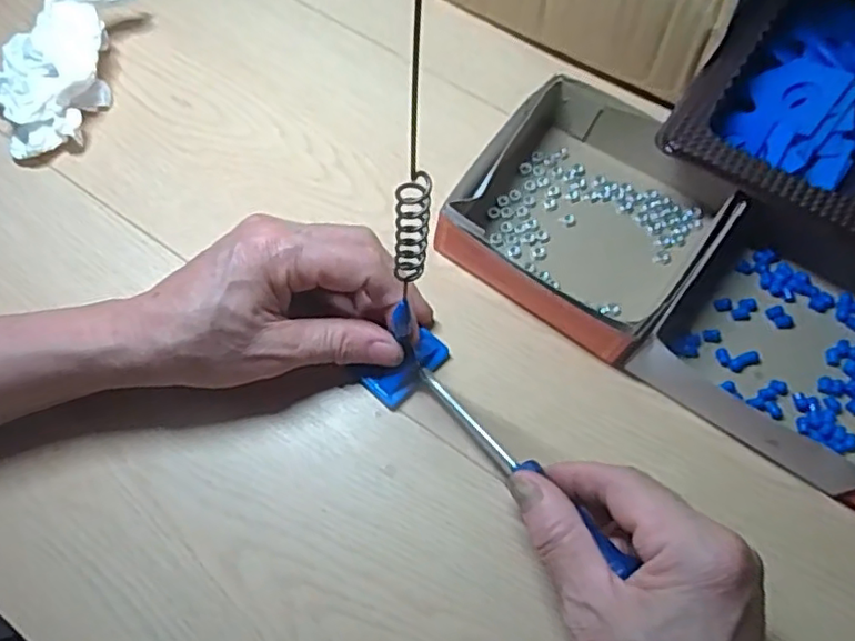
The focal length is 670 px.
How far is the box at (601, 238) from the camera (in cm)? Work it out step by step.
Opposite edges: (484, 148), (685, 279)
Physical size ≈ 12.9 cm
Apparent size = sqrt((685 - 484)^2 + (279 - 148)^2) = 240 px
Depth = focal length * physical size / apparent size = 670 * 12.9 / 240 = 36.0 cm
